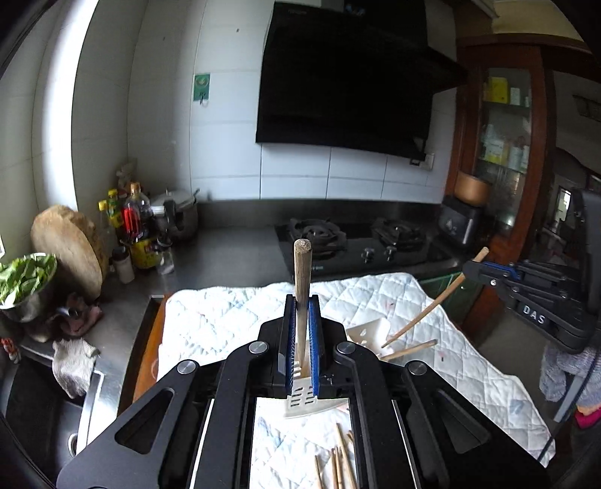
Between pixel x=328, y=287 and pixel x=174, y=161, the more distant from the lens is pixel x=174, y=161.
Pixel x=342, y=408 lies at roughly 32 cm from the camera.
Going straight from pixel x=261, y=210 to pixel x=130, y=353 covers 83 cm.
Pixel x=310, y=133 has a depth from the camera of 92 cm.
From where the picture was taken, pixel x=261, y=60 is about 77 cm away.
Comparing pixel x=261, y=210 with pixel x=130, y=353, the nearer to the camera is pixel x=130, y=353.
